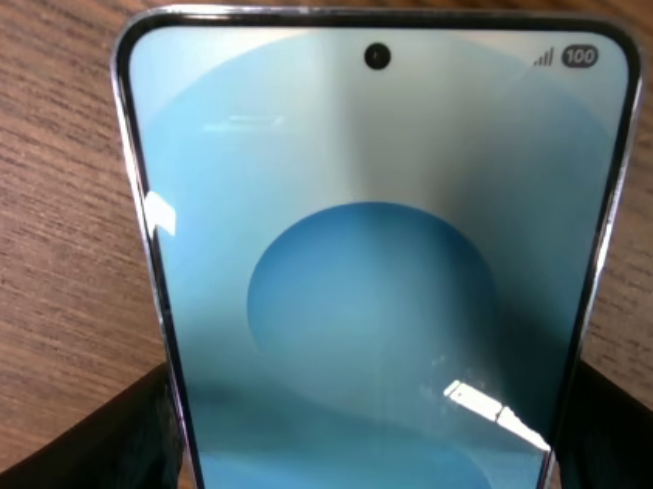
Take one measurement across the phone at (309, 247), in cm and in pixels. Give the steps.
Real span ≈ 7.1 cm
Edges: (146, 247), (605, 247)
Span in pixels = 605 − 146 = 459 px
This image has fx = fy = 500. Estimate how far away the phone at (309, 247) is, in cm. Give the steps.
Depth = focal length × real span ÷ span in pixels = 500 × 7.1 ÷ 459 = 7.7 cm
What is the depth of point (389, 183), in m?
0.073
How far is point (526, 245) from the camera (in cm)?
7.6
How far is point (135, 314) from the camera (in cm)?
9.1
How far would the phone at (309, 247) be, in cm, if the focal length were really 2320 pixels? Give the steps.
Depth = focal length × real span ÷ span in pixels = 2320 × 7.1 ÷ 459 = 35.9 cm
